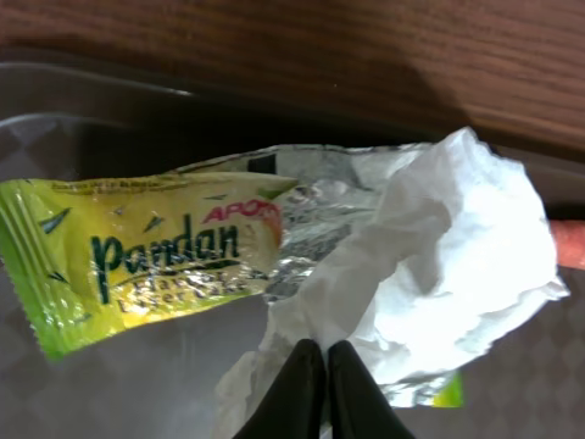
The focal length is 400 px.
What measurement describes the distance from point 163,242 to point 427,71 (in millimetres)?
117

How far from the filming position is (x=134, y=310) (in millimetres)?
112

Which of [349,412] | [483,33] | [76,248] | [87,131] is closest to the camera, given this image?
[349,412]

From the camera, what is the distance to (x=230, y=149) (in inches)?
5.45

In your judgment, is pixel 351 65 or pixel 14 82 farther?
pixel 351 65

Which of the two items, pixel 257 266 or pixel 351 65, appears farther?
pixel 351 65

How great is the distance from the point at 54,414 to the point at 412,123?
161mm

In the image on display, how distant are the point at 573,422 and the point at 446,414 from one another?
68mm

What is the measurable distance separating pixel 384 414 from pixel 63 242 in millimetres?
90

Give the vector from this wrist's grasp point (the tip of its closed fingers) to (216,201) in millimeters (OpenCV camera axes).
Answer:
(-27, -39, 20)

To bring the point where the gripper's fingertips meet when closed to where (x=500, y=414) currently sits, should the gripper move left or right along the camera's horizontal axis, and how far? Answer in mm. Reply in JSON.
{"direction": "right", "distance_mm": 84}

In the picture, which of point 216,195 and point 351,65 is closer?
point 216,195

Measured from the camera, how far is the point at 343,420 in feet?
0.196

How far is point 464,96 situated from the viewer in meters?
0.156

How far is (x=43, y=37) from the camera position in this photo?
12.8 cm

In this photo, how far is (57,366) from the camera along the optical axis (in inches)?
5.24

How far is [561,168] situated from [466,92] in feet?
0.179

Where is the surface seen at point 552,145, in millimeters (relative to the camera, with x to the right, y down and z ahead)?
(114, -32, 164)

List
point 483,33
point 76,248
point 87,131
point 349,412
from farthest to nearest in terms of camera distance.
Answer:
point 483,33 > point 87,131 > point 76,248 > point 349,412

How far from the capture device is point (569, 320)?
168mm

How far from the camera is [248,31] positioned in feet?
0.456

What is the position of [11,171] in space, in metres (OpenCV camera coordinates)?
(-0.087, -0.015, 0.128)

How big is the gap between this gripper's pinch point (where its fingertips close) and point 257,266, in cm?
3.3

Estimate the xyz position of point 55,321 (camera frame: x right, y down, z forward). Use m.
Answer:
(-0.061, 0.027, 0.107)

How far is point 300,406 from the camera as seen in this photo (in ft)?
0.210

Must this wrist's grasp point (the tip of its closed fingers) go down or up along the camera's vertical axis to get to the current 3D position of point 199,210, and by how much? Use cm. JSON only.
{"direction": "up", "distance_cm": 3.7}
